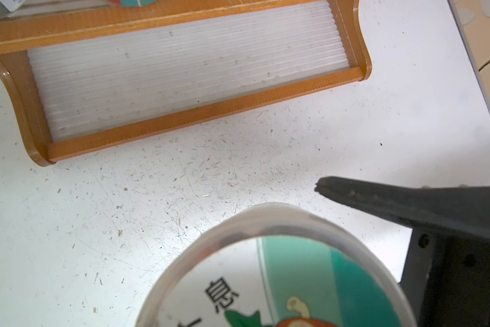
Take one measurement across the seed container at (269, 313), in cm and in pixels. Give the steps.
Physical size ≈ 7.5 cm
Opposite edges: (141, 307), (410, 307)
Apparent size = 410 − 141 = 269 px
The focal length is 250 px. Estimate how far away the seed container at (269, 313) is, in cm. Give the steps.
Depth = focal length × physical size ÷ apparent size = 250 × 7.5 ÷ 269 = 7.0 cm
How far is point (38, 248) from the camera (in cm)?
31.4
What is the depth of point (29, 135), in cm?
29.2
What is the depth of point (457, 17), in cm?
59.3
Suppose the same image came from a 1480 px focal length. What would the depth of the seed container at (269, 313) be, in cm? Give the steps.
Depth = focal length × physical size ÷ apparent size = 1480 × 7.5 ÷ 269 = 41.3 cm
